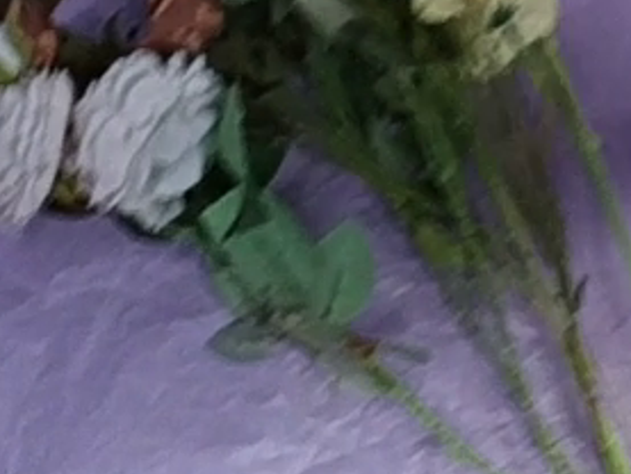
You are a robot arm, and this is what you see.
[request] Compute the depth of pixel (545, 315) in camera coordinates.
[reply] I'd say 37.2 centimetres.
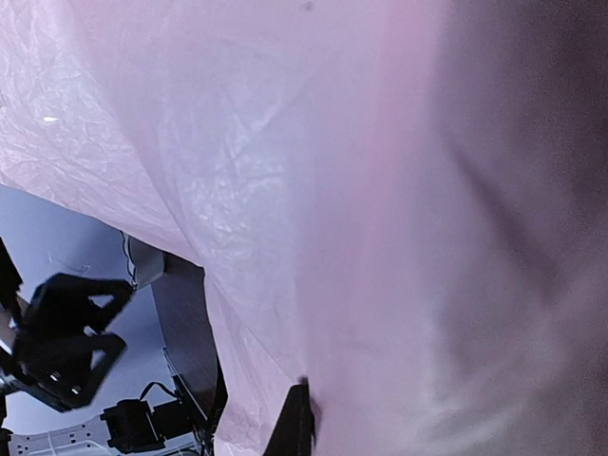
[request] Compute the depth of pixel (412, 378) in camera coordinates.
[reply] I'd say 7.7 centimetres.
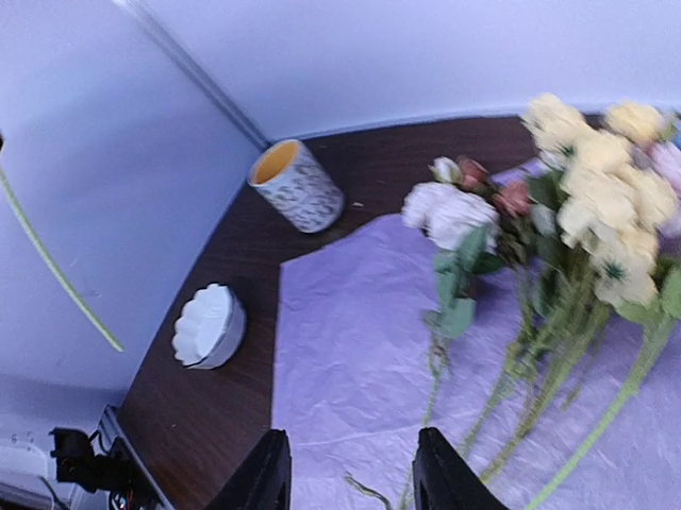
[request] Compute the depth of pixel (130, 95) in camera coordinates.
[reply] I'd say 60.4 centimetres.
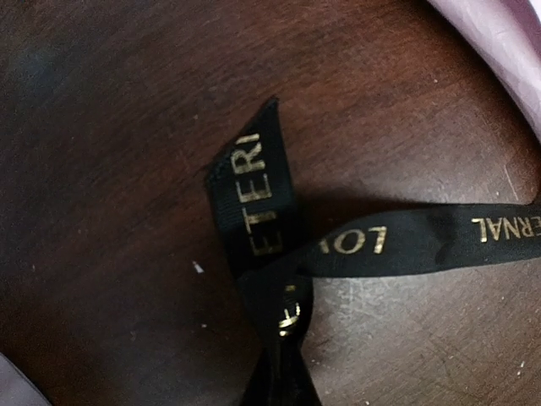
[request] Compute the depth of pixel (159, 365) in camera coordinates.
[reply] I'd say 9.3 centimetres.
